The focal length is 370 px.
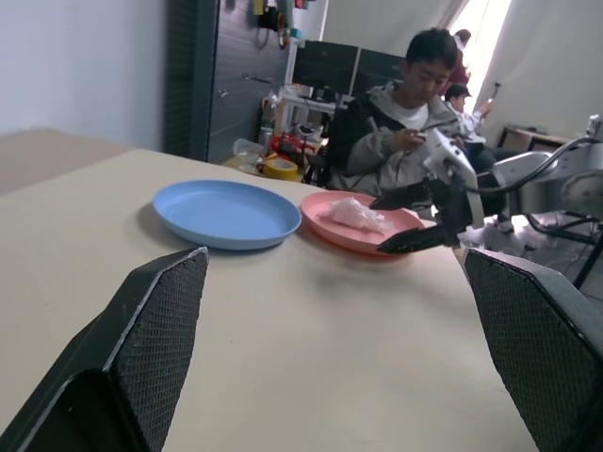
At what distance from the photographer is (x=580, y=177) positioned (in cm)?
37.0

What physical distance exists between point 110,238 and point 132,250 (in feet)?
0.120

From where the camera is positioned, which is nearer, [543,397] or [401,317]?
[543,397]

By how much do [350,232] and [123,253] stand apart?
0.992 feet

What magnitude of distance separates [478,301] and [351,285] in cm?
33.1

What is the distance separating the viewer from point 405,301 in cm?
41.3

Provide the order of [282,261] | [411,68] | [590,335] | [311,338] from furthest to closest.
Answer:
[411,68] → [282,261] → [311,338] → [590,335]

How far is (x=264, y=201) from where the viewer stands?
571 mm

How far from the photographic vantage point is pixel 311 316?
35.9 cm

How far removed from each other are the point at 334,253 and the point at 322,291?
91mm

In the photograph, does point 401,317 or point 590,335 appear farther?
point 401,317

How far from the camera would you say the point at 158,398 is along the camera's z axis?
70 millimetres

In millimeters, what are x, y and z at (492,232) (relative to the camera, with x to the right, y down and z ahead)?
(249, 7, 491)

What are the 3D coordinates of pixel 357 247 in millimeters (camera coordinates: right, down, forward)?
(71, 26, 490)

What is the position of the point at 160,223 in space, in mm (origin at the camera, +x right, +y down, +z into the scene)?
(-180, -5, 470)

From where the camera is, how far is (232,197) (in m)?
0.575

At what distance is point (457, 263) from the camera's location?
525 millimetres

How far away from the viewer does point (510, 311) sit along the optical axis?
0.080m

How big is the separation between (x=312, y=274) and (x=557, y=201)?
0.273m

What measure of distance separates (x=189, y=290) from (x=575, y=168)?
1.381 ft

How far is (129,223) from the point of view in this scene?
45.6cm

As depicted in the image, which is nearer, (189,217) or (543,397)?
(543,397)

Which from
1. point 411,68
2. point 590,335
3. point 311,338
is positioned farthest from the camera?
point 411,68
